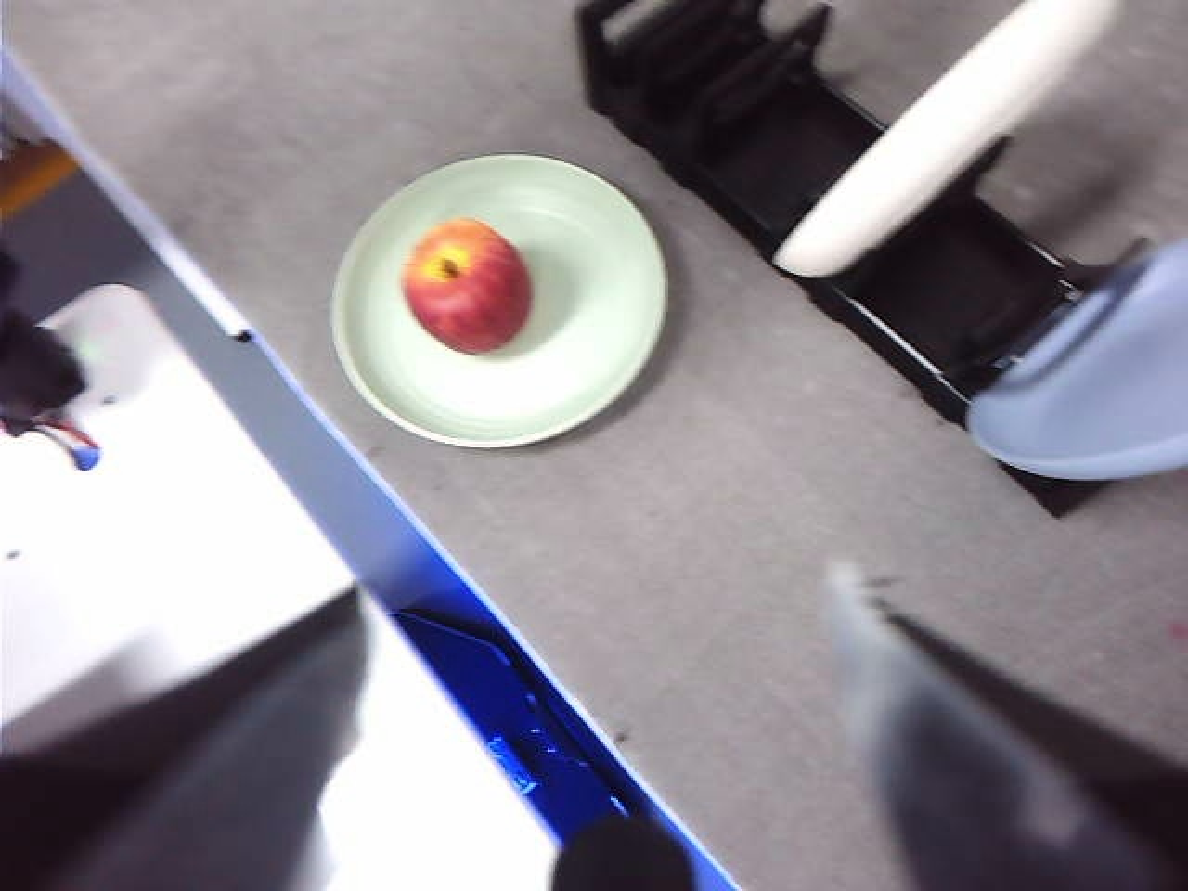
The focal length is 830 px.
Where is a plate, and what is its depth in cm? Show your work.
Position in the image: (596, 281)
Edge pixels: (331, 301), (667, 301)
Apparent size = 667 - 331 = 336 px
True size ≈ 20.5 cm
Distance from the camera = focal length × true size / apparent size = 830 × 20.5 / 336 = 50.6 cm
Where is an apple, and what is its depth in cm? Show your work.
Position in the image: (468, 284)
Edge pixels: (421, 239), (514, 333)
Apparent size = √((514 - 421)² + (333 - 239)²) = 132 px
True size ≈ 7.4 cm
Distance from the camera = focal length × true size / apparent size = 830 × 7.4 / 132 = 46.5 cm
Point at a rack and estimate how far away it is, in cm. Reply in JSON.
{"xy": [819, 177], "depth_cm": 53.7}
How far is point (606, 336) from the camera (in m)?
0.512
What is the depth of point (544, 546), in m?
0.473
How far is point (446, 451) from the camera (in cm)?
49.8
